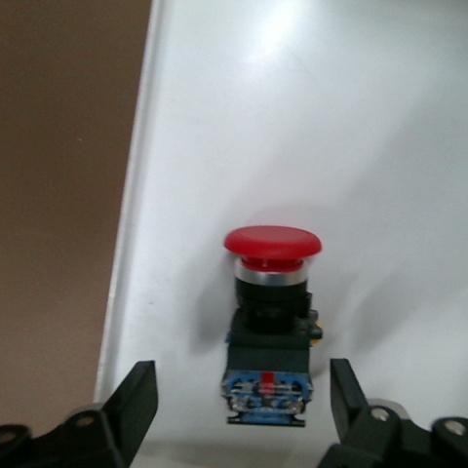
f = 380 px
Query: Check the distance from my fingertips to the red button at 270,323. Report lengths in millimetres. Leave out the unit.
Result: 34
